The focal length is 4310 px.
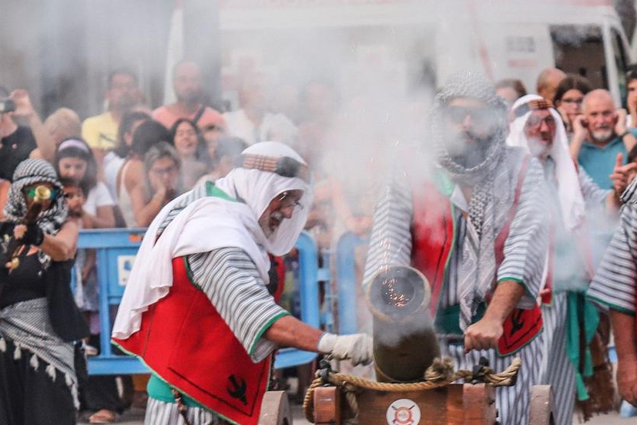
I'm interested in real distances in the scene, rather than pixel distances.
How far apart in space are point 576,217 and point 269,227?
5432 mm

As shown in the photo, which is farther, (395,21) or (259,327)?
(395,21)

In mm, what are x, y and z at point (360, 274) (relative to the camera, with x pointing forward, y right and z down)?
(26610, 261, 380)

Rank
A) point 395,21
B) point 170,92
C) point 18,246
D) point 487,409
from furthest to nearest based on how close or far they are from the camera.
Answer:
point 170,92 > point 395,21 > point 18,246 > point 487,409

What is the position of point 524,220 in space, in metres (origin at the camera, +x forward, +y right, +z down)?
(13.71, 0.65, 0.02)

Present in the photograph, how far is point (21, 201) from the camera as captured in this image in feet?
63.8

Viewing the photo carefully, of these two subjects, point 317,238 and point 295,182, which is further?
point 317,238

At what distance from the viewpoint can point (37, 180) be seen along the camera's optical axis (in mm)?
19610

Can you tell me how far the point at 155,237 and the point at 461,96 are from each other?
1089mm

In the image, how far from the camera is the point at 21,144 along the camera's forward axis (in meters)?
26.5

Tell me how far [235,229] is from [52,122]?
1487cm

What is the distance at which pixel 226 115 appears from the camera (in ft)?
91.5

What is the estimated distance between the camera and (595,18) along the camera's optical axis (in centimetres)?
2954

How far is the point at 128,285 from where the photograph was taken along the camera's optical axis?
521 inches

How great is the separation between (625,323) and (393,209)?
0.84 meters

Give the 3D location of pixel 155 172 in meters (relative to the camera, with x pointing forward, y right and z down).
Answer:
(26.11, -0.99, -0.24)

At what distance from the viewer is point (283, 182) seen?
13.2 m

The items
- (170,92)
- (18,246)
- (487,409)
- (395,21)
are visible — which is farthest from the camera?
(170,92)

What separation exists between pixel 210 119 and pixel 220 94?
425cm

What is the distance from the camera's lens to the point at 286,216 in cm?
1339

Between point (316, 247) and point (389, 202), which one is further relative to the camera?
point (316, 247)

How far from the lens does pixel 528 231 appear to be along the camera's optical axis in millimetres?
13667

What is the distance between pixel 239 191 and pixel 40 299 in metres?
6.06
